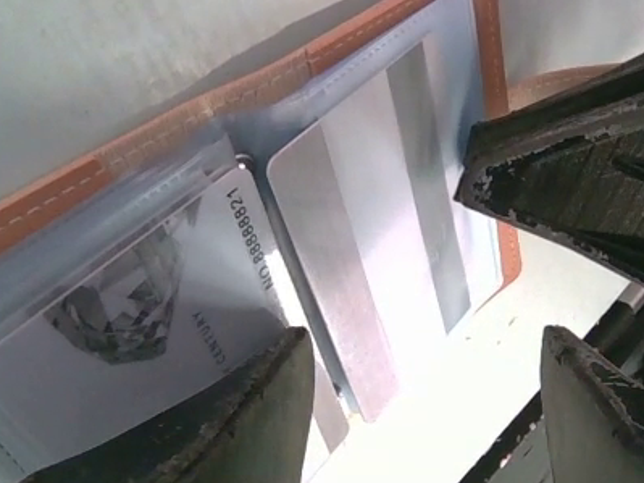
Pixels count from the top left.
Going by depth from the camera, is the surface at (113, 110) the nearer one relative to the surface at (623, 202)? Answer yes or no. yes
Which is nearer to us in this shot, the white printed card at (123, 328) or the surface at (422, 100)? the white printed card at (123, 328)
Work out how far the surface at (2, 273) is from the camera's viewpoint. A rough figure will do. ~4 in
Find how much deeper the surface at (418, 361) is than the surface at (460, 188) in this image. A rough figure will do. ~1 in
For this image, determine the depth of the surface at (475, 39). A rough figure will do. ~7 in
How long would a straight line from the surface at (623, 202) to the white printed card at (123, 328) be? A rough figure will do. ~4 in
